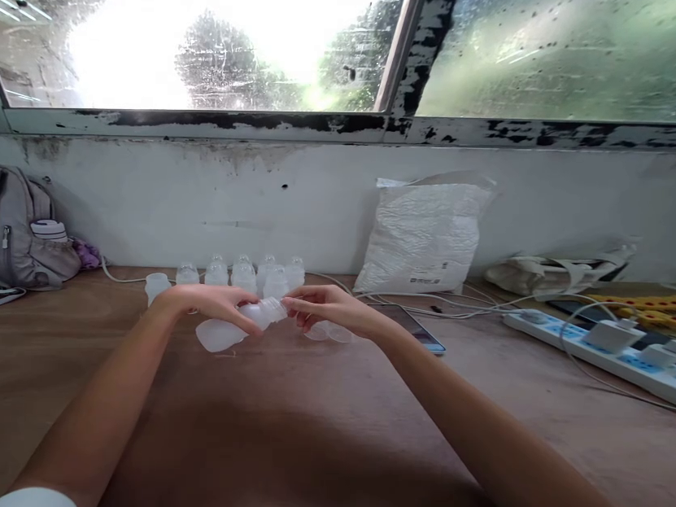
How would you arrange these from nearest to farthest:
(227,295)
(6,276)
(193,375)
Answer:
(227,295) → (193,375) → (6,276)

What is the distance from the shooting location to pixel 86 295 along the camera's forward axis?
412mm

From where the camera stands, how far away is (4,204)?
34.3 centimetres

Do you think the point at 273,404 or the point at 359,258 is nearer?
the point at 273,404

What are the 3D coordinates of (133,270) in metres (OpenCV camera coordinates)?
(-0.533, 0.058, 0.561)

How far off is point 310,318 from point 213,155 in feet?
1.633

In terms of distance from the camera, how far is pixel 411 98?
0.642 metres

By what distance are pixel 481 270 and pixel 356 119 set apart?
68.0 cm

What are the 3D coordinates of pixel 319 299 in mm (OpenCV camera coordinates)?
(-25, 81, 355)

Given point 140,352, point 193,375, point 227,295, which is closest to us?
point 140,352

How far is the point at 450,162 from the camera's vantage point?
0.690 metres

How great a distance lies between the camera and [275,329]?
462mm

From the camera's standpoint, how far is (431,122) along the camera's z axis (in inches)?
28.93

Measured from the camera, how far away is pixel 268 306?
31.5 cm

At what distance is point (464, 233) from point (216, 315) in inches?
22.30

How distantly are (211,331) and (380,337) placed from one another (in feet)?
0.628

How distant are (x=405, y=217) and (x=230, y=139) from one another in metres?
0.445

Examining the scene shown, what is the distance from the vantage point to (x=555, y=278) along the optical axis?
0.825m

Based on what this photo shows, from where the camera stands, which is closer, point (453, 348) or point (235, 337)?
point (235, 337)

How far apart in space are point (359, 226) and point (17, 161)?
2.765 ft

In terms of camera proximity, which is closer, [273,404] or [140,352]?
[140,352]

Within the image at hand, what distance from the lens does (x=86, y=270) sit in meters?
0.506

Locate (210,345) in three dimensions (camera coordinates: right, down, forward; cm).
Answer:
(-14.5, 14.8, 27.5)
